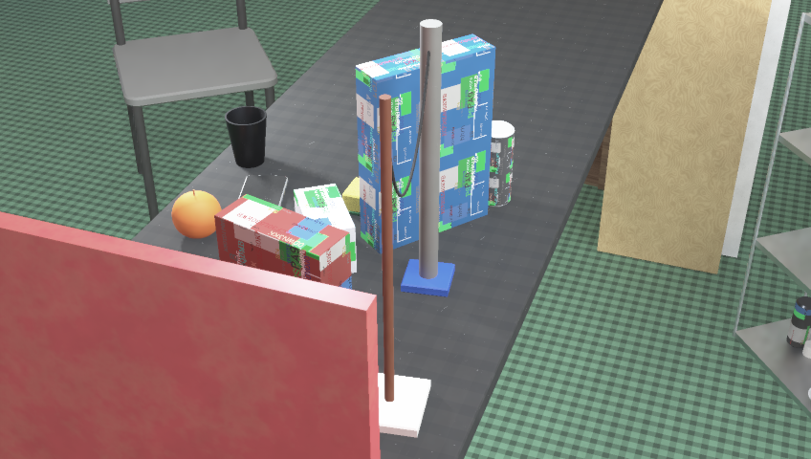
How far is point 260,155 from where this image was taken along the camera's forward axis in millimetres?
1800

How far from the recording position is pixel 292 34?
4452 mm

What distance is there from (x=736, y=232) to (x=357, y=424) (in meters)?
2.41

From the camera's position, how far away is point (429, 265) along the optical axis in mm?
1497

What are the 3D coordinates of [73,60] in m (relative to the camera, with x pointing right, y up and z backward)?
(-1.340, 0.681, -4.241)

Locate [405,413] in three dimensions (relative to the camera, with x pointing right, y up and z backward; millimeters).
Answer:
(-1, -224, -1280)

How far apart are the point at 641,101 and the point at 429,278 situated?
1.49 meters

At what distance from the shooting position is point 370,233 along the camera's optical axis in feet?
5.23

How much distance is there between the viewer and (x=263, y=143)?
1.79 m

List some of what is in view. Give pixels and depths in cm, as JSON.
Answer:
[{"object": "can", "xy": [501, 163], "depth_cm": 164.9}, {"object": "cup", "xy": [247, 135], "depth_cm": 176.0}]

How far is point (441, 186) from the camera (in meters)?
1.59

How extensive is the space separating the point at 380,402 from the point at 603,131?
847 millimetres

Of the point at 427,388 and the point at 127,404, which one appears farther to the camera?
the point at 427,388

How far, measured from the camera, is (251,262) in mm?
1296

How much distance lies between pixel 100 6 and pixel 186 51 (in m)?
1.75

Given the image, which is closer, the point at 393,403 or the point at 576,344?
the point at 393,403

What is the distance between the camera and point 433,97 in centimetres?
135.0
